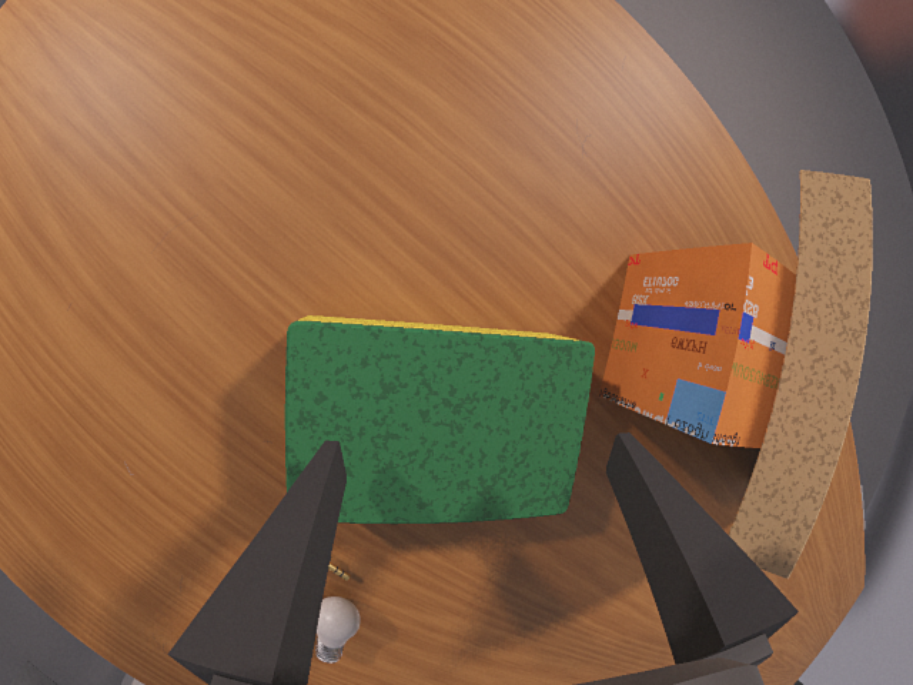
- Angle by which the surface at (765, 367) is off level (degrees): 0
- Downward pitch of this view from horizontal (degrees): 74
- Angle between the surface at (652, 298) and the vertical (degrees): 0
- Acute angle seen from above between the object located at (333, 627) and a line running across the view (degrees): 74
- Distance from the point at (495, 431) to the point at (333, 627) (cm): 11.9
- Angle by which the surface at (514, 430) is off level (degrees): 0
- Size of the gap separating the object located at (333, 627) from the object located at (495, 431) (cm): 6.1
